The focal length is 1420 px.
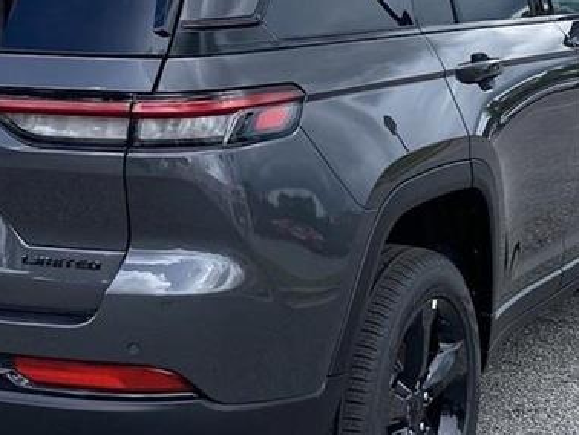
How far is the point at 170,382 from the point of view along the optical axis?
9.49 feet

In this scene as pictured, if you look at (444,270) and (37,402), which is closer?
(37,402)

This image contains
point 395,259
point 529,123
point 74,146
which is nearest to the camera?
point 74,146

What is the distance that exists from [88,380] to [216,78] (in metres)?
0.66

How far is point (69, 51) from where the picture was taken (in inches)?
112

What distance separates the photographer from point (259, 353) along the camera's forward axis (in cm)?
294

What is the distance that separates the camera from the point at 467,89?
3.71m

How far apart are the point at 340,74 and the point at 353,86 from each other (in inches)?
1.8

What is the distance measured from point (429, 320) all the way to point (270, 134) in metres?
0.87

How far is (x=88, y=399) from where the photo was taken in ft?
9.49

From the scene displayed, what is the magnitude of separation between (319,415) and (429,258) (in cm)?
59

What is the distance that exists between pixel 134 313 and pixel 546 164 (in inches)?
71.9

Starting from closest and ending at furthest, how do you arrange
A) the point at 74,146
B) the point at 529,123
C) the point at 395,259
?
the point at 74,146 → the point at 395,259 → the point at 529,123

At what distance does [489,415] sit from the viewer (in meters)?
4.64

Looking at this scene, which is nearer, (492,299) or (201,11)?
(201,11)

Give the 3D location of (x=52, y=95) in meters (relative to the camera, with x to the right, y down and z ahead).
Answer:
(-0.47, -0.24, 2.80)

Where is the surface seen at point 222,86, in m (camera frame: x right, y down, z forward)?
(-0.13, -0.26, 2.84)

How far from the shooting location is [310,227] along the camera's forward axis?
9.78ft

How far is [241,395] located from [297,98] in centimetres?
63

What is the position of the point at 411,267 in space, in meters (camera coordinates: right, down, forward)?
(0.29, 0.12, 3.42)

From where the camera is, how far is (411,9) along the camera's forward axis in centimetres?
362

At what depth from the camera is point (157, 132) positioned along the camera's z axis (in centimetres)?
279

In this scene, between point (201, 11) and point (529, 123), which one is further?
point (529, 123)
